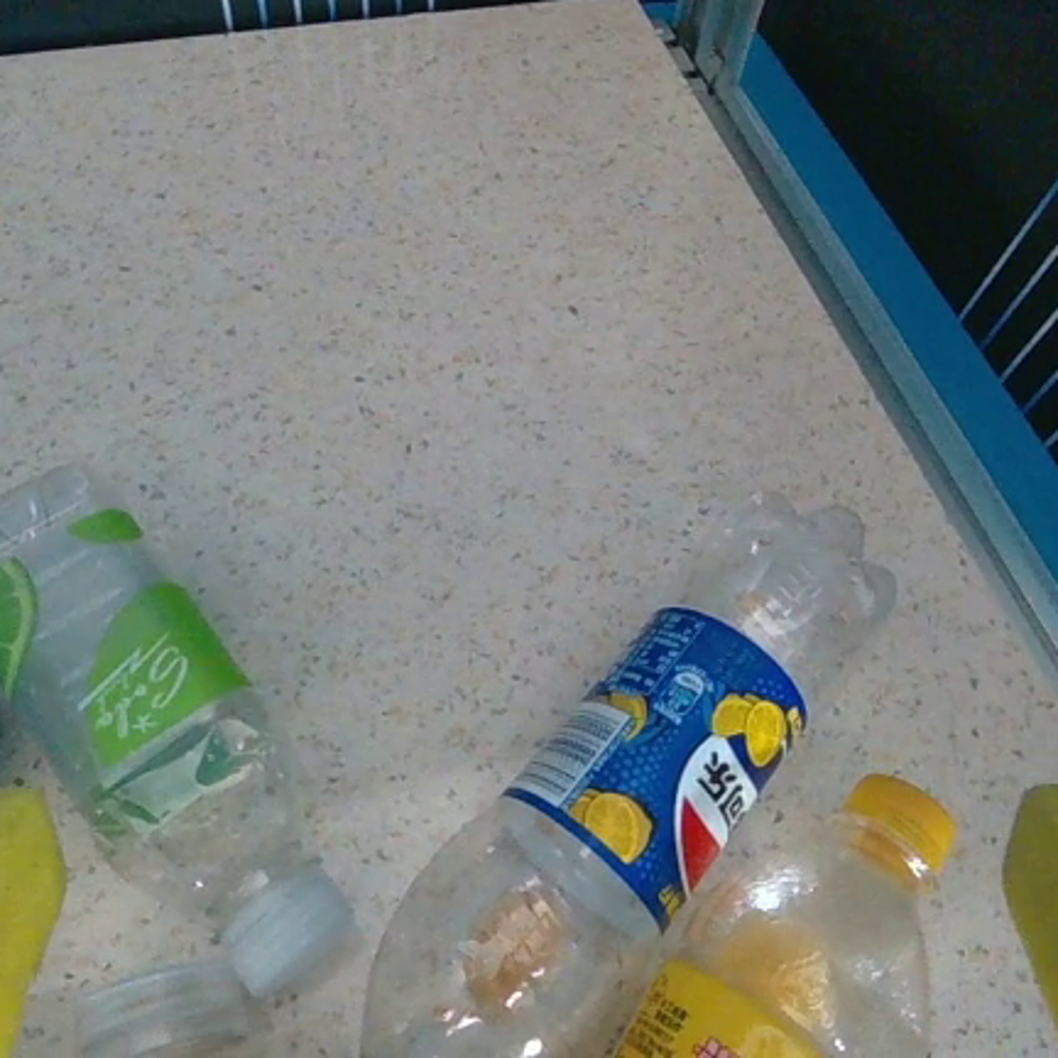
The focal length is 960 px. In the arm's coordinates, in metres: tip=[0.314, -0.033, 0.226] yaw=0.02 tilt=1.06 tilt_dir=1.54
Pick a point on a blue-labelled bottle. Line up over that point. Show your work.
Blue-labelled bottle: at (520, 941)
Spot straight below the gripper: (468, 1010)
Error right in the picture ≈ 0.013 m
Error up in the picture ≈ 0.015 m
Picture right, in the arm's axes = (cos(yaw), sin(yaw)) = (cos(0.02), sin(0.02)) = (1.000, 0.020)
Picture up, in the arm's axes = (-sin(yaw), cos(yaw)) = (-0.020, 1.000)
Move = error right × picture right + error up × picture up = 0.013 × (1.000, 0.020) + 0.015 × (-0.020, 1.000) = (0.013, 0.015) m
Target = tip + move = (0.314, -0.033) + (0.013, 0.015) = (0.327, -0.018) m
Length of the move = √(0.013² + 0.015²) = 0.01985 m
Lined up to begin with (within 0.02 m)? 0.01985 < 0.02, so yes
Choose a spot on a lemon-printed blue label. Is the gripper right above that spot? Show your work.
Lemon-printed blue label: at (672, 745)
Spot straight below the gripper: (468, 1010)
Error right in the picture ≈ 0.053 m
Error up in the picture ≈ 0.062 m
Picture right, in the arm's axes = (cos(yaw), sin(yaw)) = (cos(0.02), sin(0.02)) = (1.000, 0.020)
Picture up, in the arm's axes = (-sin(yaw), cos(yaw)) = (-0.020, 1.000)
Move = error right × picture right + error up × picture up = 0.053 × (1.000, 0.020) + 0.062 × (-0.020, 1.000) = (0.052, 0.063) m
Target = tip + move = (0.314, -0.033) + (0.052, 0.063) = (0.366, 0.030) m
Length of the move = √(0.052² + 0.063²) = 0.082 m
Lined up (within 0.02 m)? 0.082 ≥ 0.02, so no
